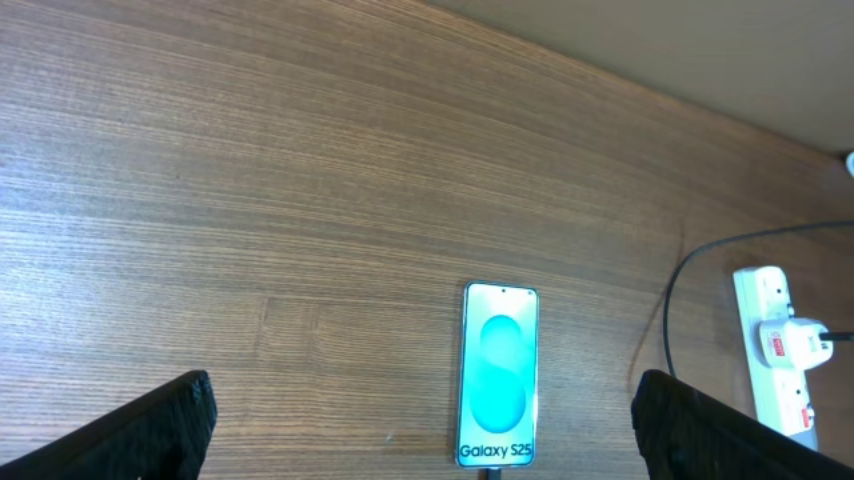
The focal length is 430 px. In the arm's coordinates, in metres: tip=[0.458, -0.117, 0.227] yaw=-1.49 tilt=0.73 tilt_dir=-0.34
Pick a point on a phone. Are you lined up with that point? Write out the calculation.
Phone: pixel (497, 424)
Spot straight below the gripper: (310, 347)
Error right in the picture ≈ 0.150 m
Error up in the picture ≈ -0.061 m
Picture right, in the arm's axes = (cos(yaw), sin(yaw)) = (cos(-1.49), sin(-1.49)) = (0.081, -0.997)
Picture up, in the arm's axes = (-sin(yaw), cos(yaw)) = (0.997, 0.081)
Move = error right * picture right + error up * picture up = 0.150 * (0.081, -0.997) + (-0.061) * (0.997, 0.081) = (-0.049, -0.154) m
New position = tip + move = (0.458, -0.117) + (-0.049, -0.154) = (0.409, -0.271) m
Distance to move = sqrt((-0.049)^2 + (-0.154)^2) = 0.162 m
Lined up (within 0.02 m)? 0.162 >= 0.02, so no
